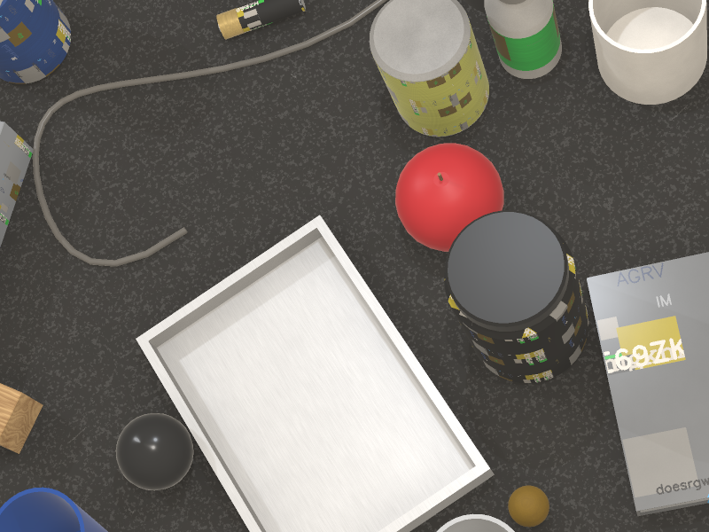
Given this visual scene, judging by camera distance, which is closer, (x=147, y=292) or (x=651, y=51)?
(x=651, y=51)

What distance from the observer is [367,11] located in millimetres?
1284

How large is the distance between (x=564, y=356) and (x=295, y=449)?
21.2 cm

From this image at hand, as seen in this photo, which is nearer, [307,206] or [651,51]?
[651,51]

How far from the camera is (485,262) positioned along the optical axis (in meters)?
1.049

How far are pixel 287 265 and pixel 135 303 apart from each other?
4.94 inches

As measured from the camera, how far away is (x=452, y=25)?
3.759 ft

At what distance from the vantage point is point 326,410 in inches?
46.77

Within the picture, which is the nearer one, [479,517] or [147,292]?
[479,517]

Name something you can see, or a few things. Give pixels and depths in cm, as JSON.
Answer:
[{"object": "ball", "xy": [154, 451], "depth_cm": 115.1}, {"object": "jar", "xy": [517, 295], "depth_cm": 103.8}]

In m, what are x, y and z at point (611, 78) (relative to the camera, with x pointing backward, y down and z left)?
(-1.201, -0.141, -0.192)

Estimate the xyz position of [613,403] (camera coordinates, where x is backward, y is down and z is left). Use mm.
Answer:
(-1126, 97, -182)

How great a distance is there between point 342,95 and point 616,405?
33.7cm

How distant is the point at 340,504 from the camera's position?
1.163m

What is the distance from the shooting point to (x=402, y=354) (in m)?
1.168

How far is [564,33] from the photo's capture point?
4.089 ft

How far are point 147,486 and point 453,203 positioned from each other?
0.302 m

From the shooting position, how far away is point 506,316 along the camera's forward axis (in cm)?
103.5
